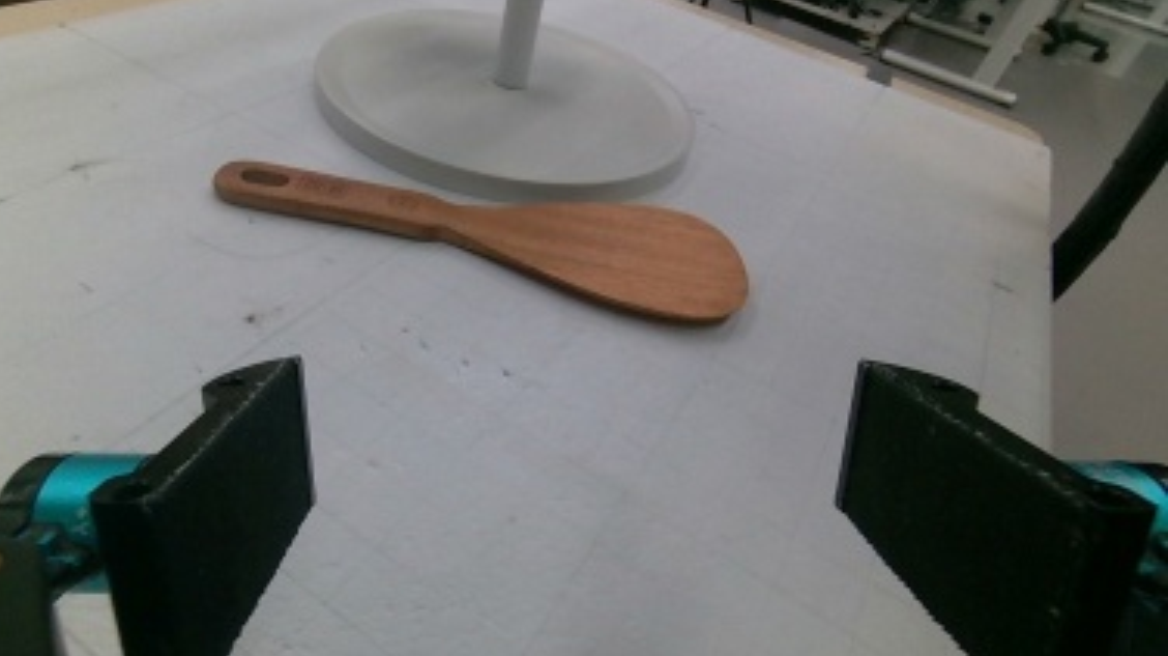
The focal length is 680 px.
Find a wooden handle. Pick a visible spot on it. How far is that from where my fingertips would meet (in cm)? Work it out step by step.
Where the fingertips would meet: at (567, 407), depth ≈ 11.4 cm
Wooden handle: at (265, 184), depth ≈ 28.1 cm
Forward = object depth - fingertip depth = 28.1 - 11.4 = 16.7 cm
Right of the fingertips ≈ -11.2 cm
Down from the fingertips ≈ -8.2 cm
Straight-line distance = √(forward² + right² + down²) = √(16.7² + (-11.2)² + (-8.2)²) = 21.7 cm
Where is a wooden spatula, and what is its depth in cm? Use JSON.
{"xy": [644, 259], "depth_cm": 28.2}
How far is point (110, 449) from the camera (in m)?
0.19
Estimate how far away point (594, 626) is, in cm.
17.5
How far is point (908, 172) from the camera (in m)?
0.41
